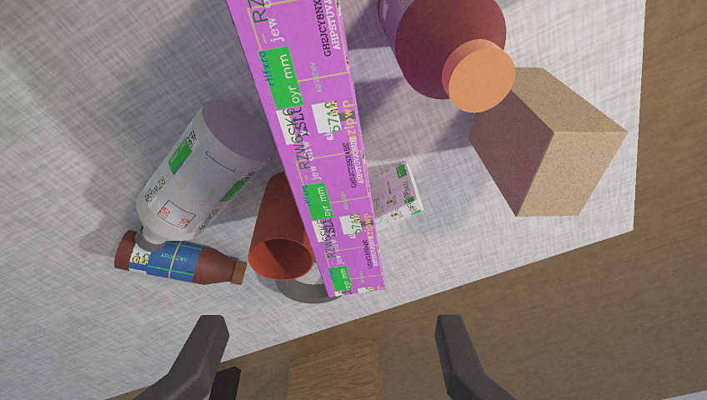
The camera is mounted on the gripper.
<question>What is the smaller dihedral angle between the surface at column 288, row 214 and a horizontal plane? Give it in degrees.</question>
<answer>approx. 89°</answer>
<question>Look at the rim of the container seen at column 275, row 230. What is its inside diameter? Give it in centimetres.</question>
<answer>approx. 6 centimeters</answer>
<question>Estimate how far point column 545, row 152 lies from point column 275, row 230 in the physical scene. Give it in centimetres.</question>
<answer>approx. 22 centimeters</answer>
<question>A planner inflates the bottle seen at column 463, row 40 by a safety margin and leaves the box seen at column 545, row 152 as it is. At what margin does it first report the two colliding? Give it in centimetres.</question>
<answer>approx. 6 centimeters</answer>
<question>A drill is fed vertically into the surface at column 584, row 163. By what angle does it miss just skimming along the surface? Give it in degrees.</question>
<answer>approx. 90°</answer>
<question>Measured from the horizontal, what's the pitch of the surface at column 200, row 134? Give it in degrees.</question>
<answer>approx. 46°</answer>
